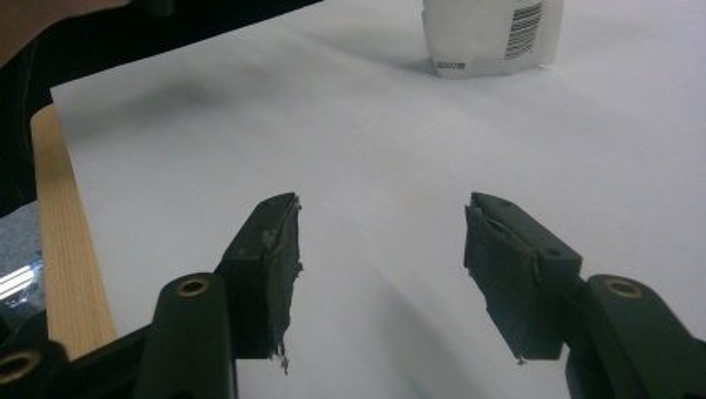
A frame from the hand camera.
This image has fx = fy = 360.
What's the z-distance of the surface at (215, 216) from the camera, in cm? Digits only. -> 18.2
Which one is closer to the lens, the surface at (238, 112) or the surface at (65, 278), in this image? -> surface at (65, 278)
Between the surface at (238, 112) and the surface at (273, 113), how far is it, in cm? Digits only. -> 2.6
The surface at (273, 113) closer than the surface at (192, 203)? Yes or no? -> no
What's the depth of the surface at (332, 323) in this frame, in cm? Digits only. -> 13.8
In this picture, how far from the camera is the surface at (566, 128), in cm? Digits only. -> 20.4
